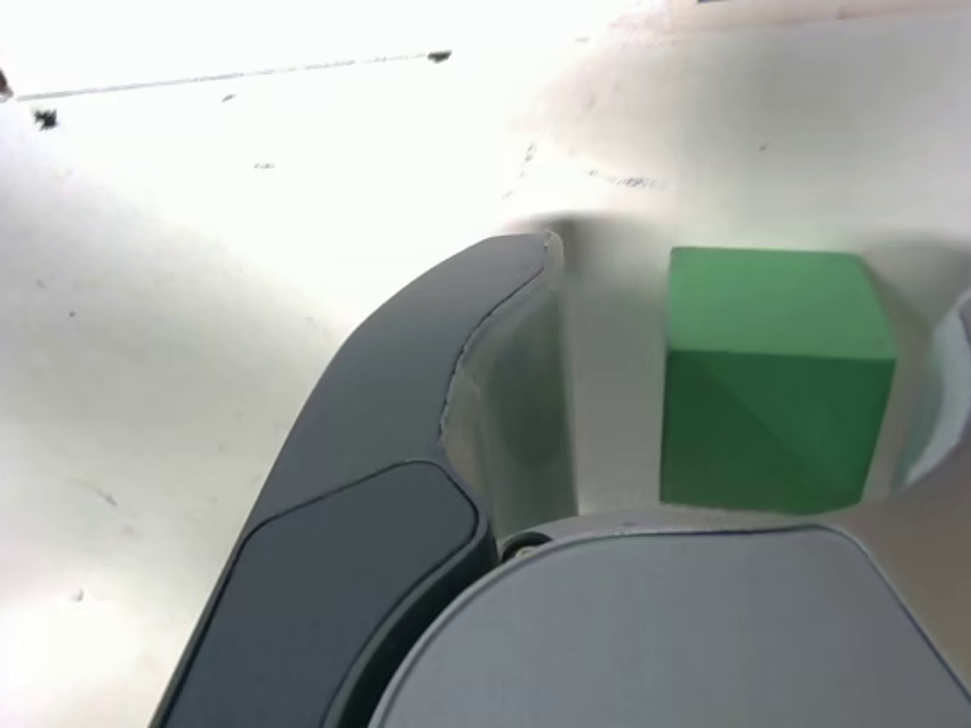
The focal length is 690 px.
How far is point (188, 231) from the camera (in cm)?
17.5
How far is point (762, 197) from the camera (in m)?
0.145
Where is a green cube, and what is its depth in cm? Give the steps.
Location: (778, 381)
Endpoints: (664, 375), (889, 387)
Apparent size = √((889 - 664)² + (387 - 375)²) = 225 px
True size ≈ 3.7 cm
Depth = focal length · true size / apparent size = 690 · 3.7 / 225 = 11.3 cm
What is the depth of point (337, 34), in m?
0.142
